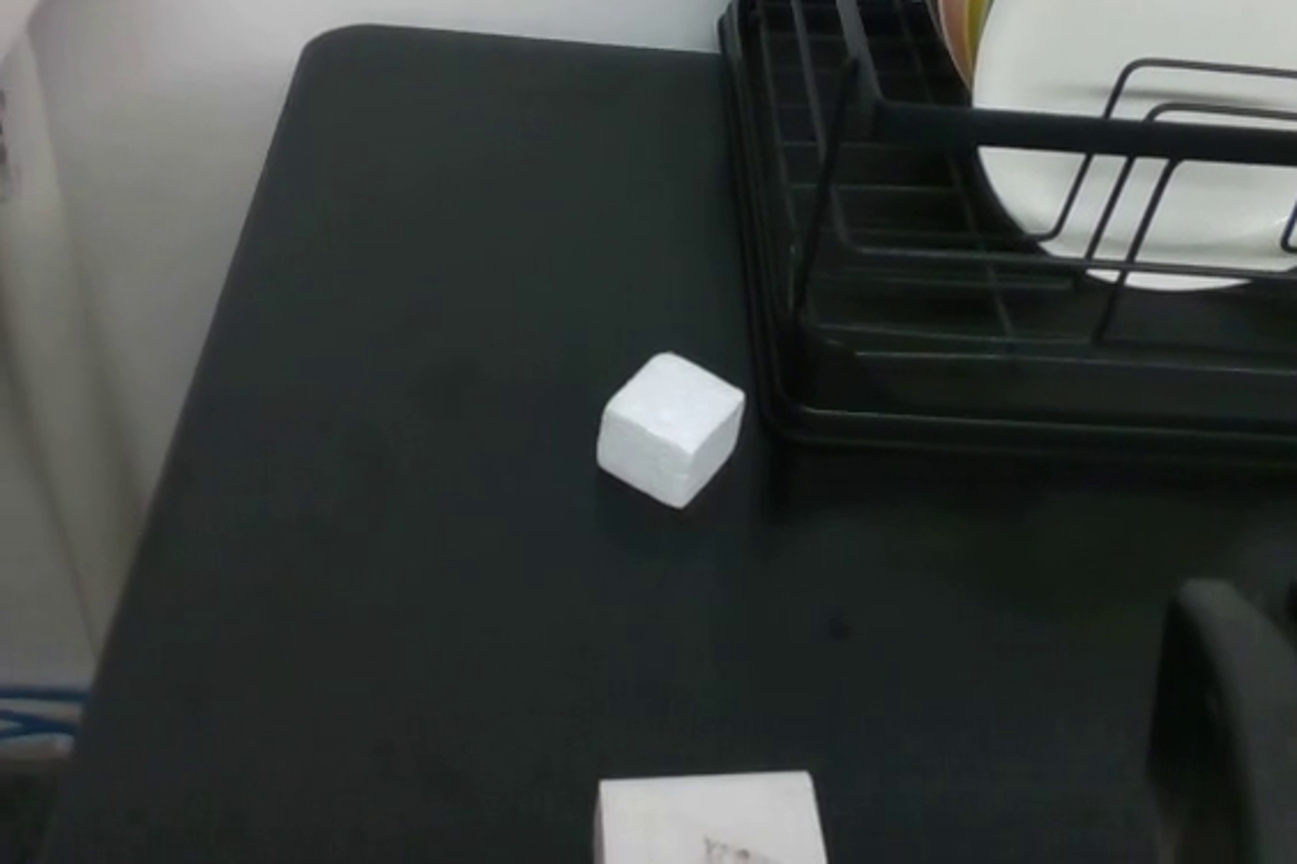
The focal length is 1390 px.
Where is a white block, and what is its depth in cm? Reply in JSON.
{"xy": [669, 432], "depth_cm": 44.6}
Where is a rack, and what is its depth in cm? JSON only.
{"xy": [918, 323], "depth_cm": 53.1}
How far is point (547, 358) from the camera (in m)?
0.508
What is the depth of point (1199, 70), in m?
0.557
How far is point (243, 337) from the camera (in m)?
0.500
